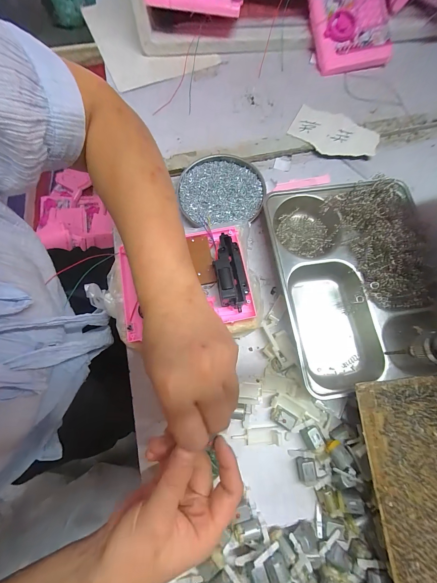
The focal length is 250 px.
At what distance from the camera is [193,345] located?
0.18 m

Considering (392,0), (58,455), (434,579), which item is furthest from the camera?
(392,0)

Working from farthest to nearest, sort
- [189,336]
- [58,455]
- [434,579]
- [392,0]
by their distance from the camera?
1. [392,0]
2. [58,455]
3. [434,579]
4. [189,336]

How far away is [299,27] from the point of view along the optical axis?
47.6cm

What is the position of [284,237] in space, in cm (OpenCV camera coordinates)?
(9.8, -8.0, 37.1)

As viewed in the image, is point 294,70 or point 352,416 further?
point 294,70

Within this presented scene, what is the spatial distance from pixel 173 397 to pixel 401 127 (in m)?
0.56

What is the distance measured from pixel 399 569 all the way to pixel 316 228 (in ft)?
1.25

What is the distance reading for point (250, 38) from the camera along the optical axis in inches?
18.78

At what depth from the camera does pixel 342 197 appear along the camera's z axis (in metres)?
0.34

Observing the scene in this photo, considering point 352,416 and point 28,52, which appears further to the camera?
point 352,416

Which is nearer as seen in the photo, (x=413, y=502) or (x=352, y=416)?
(x=413, y=502)

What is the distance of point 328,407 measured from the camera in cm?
31.8

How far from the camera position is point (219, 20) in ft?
1.46

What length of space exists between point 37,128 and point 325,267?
1.111 feet

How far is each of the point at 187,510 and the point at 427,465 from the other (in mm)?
245

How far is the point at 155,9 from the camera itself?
1.430 feet

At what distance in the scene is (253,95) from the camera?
0.46 metres

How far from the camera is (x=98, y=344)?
34.2 centimetres

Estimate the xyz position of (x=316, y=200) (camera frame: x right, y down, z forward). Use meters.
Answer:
(0.145, -0.135, 0.373)

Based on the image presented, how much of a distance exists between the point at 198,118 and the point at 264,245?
0.26 metres

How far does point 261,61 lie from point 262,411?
0.61 metres

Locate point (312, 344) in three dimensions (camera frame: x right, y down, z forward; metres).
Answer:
(0.130, 0.073, 0.344)
